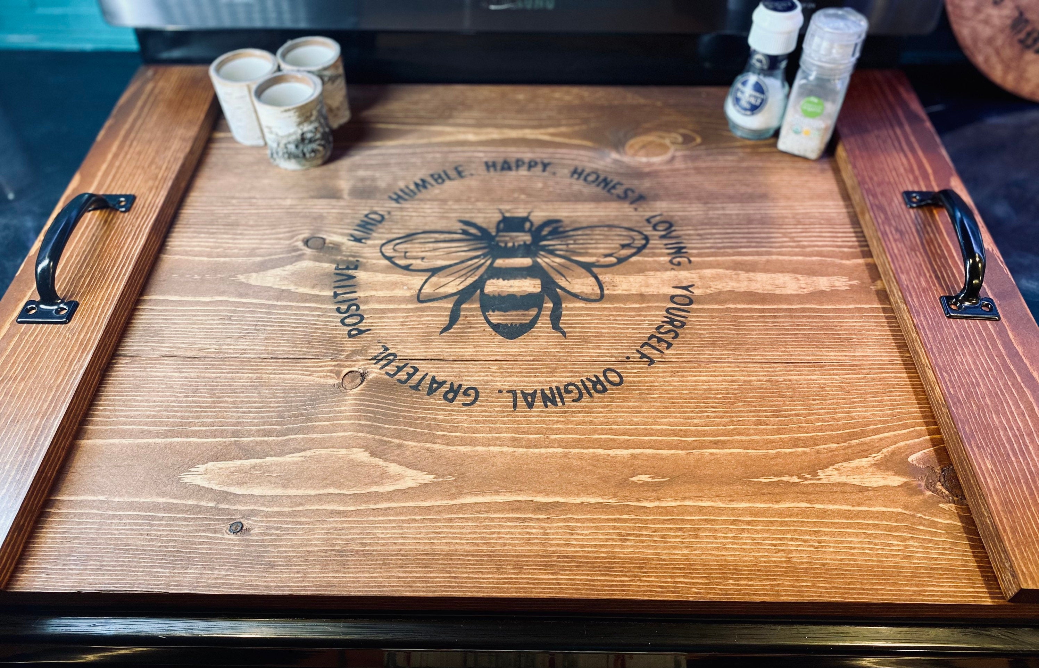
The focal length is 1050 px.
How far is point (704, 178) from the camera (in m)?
0.902
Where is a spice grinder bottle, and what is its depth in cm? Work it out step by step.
Position in the image: (822, 80)
Edges: (797, 155), (846, 7)
Apparent size = sqrt((846 - 797)^2 + (155 - 7)^2) = 156 px
Actual size: about 12.9 cm
Depth = focal length * actual size / apparent size = 1050 * 12.9 / 156 = 86.8 cm
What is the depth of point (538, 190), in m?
0.895
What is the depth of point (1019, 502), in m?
0.667
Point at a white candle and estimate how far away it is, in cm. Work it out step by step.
Position in the image: (240, 89)
Edges: (241, 49), (242, 142)
Apparent size = sqrt((242 - 241)^2 + (142 - 49)^2) = 93 px
Actual size: about 8.2 cm
Depth = focal length * actual size / apparent size = 1050 * 8.2 / 93 = 92.6 cm
